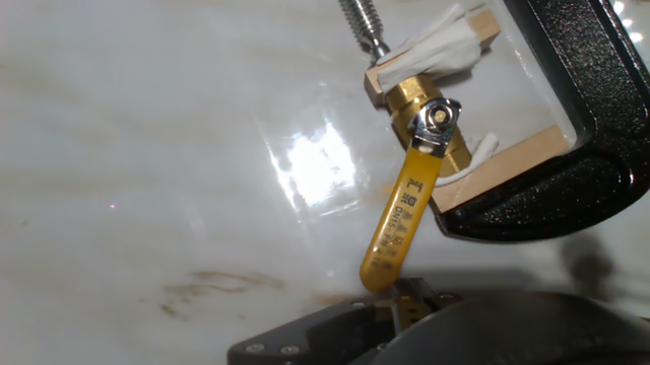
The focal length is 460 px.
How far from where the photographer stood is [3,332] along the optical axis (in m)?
0.272

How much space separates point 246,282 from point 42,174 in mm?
140

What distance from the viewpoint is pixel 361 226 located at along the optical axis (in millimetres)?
270

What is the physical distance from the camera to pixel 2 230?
27.7cm

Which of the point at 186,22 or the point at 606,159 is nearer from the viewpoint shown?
the point at 606,159

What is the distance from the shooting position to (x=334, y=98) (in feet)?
0.905

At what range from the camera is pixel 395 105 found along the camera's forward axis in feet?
0.826

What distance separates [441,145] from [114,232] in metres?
0.196

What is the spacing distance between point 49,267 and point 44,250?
0.010 meters

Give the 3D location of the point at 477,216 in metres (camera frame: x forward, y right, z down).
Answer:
(0.245, 0.078, 0.017)

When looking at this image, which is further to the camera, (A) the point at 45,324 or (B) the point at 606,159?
(A) the point at 45,324

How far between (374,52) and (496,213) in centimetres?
11.3

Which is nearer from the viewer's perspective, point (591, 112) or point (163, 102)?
point (591, 112)

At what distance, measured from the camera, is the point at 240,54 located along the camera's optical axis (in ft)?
0.918

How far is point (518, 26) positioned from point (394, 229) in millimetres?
145

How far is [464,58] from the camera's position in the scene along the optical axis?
0.246 m

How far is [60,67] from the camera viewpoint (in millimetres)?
283

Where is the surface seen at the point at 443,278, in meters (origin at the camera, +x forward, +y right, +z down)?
(0.266, 0.065, 0.054)

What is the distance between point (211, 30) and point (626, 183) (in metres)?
0.251

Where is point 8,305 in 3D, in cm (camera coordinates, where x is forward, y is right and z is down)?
(27.3, -19.2, 7.2)

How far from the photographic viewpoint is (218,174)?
275 millimetres
